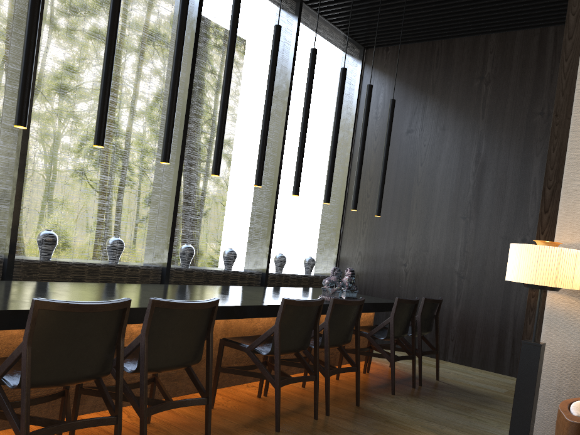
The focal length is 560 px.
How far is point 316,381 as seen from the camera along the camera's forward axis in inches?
146

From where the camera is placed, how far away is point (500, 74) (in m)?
6.64

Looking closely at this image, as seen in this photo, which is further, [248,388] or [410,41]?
[410,41]

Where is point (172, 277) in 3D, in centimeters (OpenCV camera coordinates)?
(-114, 59, 536)

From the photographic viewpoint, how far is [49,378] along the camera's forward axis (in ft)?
7.38

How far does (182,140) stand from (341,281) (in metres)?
1.98

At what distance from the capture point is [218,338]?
4.09 metres

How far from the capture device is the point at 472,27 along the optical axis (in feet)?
21.9

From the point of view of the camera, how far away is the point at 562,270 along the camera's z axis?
2860mm

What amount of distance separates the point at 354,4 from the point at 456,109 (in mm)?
1754

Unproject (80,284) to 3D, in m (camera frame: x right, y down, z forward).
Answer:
(-1.44, 0.46, 3.80)

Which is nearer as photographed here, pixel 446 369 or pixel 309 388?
pixel 309 388

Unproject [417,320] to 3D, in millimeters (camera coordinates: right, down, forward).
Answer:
(1198, 970, 5190)

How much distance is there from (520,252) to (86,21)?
3650 mm

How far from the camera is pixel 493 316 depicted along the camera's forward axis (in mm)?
6334

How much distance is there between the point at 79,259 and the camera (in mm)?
4544

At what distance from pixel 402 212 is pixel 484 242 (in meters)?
1.13

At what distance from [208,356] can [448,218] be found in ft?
15.1

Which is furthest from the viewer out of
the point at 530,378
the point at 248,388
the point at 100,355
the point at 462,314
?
the point at 462,314

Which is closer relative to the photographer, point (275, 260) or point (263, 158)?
point (263, 158)

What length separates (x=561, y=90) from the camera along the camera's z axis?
335 cm

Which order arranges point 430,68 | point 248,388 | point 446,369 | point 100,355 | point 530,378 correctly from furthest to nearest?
point 430,68, point 446,369, point 248,388, point 530,378, point 100,355

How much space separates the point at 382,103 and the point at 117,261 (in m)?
4.27
